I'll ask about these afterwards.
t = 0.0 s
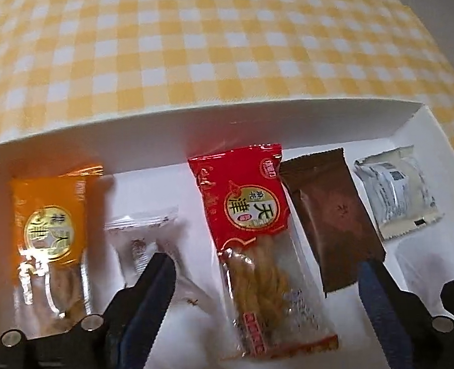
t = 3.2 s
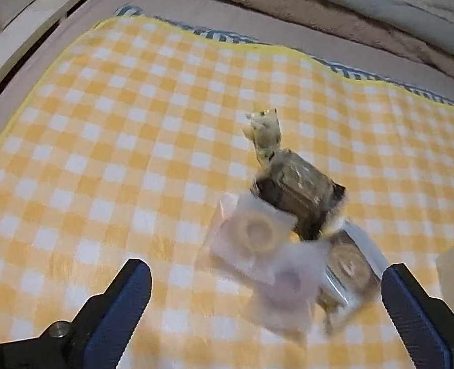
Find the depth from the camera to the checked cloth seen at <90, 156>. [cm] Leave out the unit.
28.2
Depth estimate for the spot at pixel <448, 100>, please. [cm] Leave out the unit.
48.9
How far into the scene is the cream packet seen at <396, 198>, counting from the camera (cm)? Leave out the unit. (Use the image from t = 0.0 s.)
17.6
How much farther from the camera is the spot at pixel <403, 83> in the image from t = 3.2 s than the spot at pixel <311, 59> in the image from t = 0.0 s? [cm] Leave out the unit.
28.5
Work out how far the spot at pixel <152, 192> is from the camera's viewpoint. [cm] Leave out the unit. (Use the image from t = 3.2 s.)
28.1
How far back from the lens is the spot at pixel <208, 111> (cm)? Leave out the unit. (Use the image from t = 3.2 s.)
35.2
